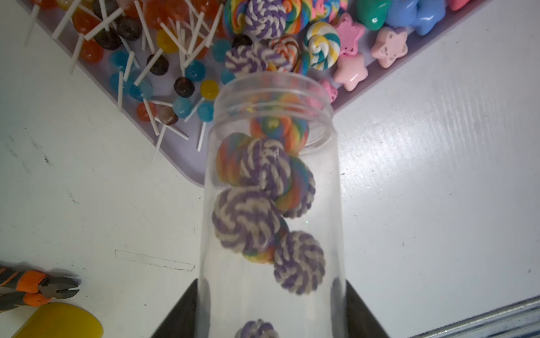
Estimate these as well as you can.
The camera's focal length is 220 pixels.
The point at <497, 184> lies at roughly 205 millimeters from the camera.
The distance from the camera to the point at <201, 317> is 72 millimeters.
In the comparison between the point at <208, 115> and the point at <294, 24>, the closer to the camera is the point at <294, 24>.
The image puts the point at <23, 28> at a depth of 159 millimeters.
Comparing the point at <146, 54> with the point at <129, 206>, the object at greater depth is the point at <129, 206>.
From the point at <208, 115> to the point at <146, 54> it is 58 millimeters.
